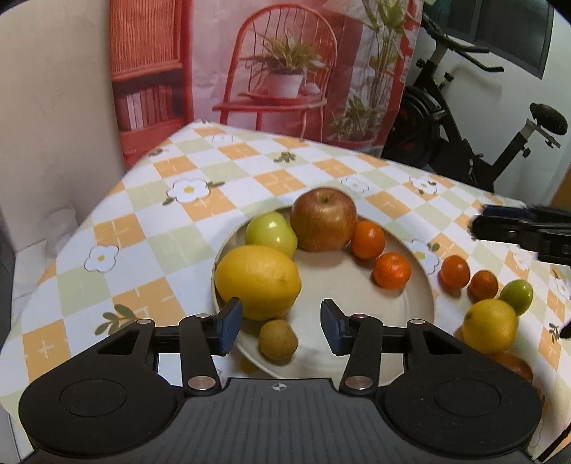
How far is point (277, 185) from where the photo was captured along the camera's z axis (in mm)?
356

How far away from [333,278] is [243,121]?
70.9 centimetres

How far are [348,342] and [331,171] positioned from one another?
0.341 meters

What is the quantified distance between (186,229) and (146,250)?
0.160 ft

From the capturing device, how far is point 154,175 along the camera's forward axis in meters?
0.343

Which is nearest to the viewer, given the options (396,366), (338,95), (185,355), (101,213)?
(185,355)

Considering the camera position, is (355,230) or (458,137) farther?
(458,137)

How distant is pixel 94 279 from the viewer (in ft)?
0.685

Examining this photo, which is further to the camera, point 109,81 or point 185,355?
point 109,81

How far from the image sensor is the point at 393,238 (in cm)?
26.5

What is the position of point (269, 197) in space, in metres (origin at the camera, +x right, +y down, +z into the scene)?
(-0.013, -0.056, 0.333)

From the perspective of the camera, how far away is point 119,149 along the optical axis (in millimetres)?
834

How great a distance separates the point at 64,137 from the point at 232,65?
0.652m

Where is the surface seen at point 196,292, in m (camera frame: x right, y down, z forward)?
(-0.072, 0.044, 0.219)

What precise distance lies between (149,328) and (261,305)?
9.4 centimetres

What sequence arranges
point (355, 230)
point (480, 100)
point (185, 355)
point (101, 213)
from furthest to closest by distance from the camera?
point (480, 100), point (101, 213), point (355, 230), point (185, 355)

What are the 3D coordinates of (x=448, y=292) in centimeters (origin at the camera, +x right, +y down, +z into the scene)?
(18.9, 5.7, 25.2)

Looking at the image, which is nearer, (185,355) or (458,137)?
(185,355)

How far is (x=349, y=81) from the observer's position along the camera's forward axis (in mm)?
900

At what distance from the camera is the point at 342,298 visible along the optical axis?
0.229 metres

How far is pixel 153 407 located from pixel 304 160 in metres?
0.420

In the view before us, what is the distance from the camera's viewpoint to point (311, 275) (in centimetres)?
24.4

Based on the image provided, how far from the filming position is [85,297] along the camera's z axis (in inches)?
7.61
